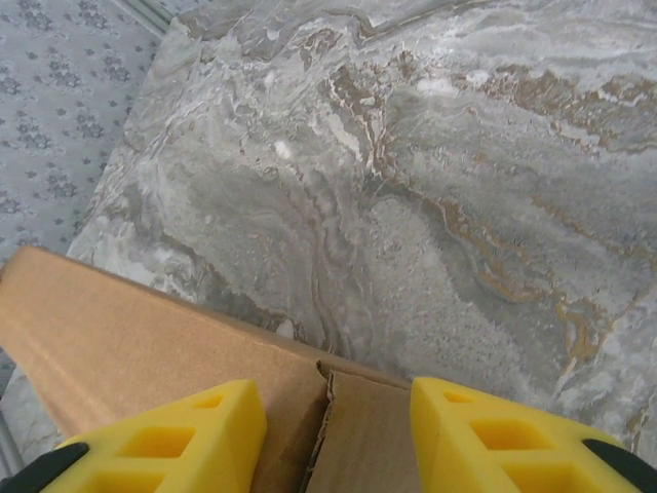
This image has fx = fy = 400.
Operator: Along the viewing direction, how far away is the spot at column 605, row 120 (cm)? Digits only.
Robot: 22.2
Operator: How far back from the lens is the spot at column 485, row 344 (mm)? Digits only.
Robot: 223
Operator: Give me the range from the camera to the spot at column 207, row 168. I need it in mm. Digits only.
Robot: 465
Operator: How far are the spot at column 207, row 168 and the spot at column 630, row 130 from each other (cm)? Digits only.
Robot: 39.6
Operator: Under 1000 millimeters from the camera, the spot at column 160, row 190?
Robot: Yes.
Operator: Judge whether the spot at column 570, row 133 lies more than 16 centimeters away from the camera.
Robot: Yes.
